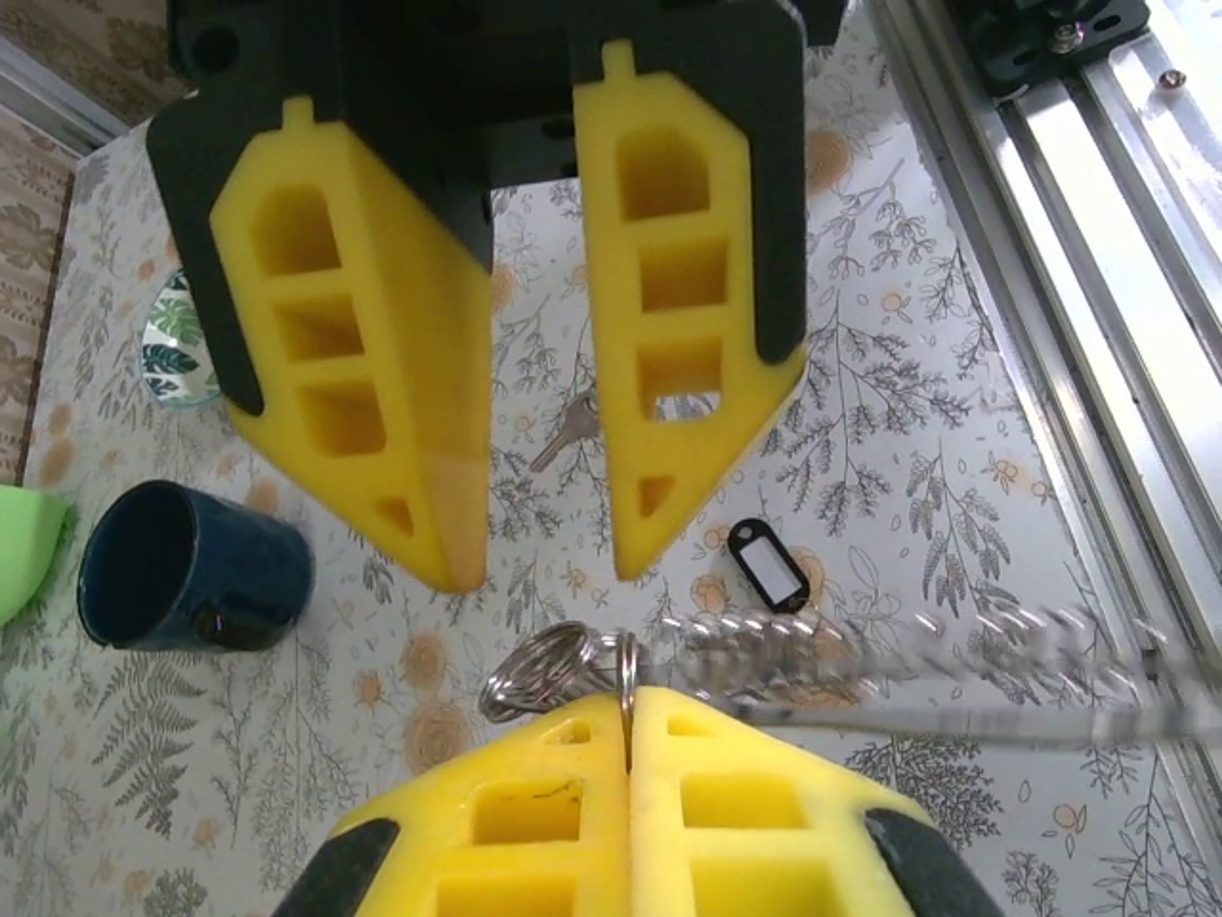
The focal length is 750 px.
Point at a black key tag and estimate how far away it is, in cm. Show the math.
Position in the image: (770, 568)
Edges: (738, 524), (800, 609)
Span in pixels = √((800 - 738)² + (609 - 524)²) = 105 px
Real span ≈ 4.8 cm
Distance from the camera = focal length · real span / span in pixels = 750 · 4.8 / 105 = 34.3 cm
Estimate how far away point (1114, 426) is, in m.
0.300
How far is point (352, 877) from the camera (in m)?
0.057
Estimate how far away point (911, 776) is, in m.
0.291
